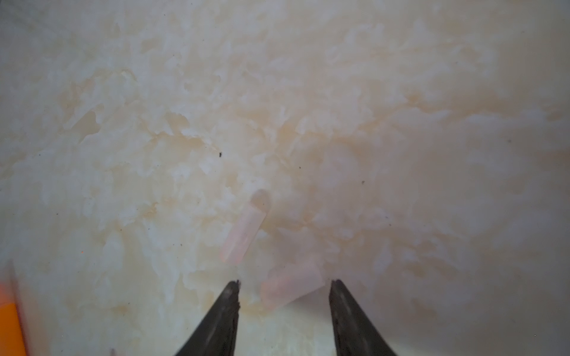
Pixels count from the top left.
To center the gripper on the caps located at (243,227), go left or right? left
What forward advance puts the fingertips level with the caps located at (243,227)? approximately 4.8 centimetres
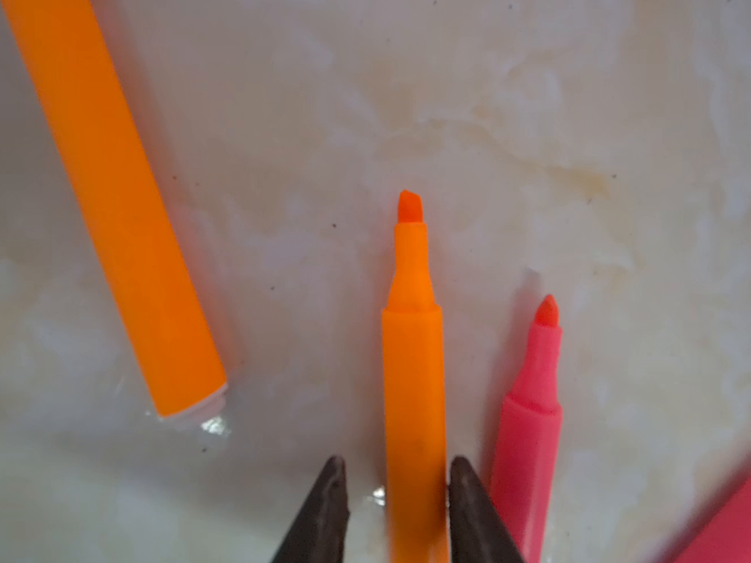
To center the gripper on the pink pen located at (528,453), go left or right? right
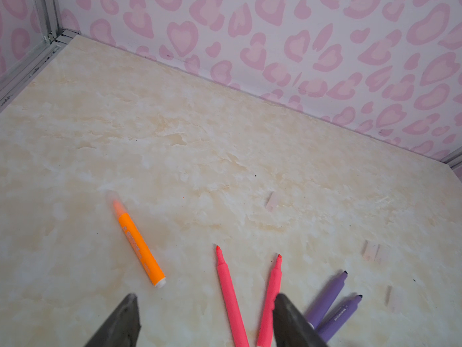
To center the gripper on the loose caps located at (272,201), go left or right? right
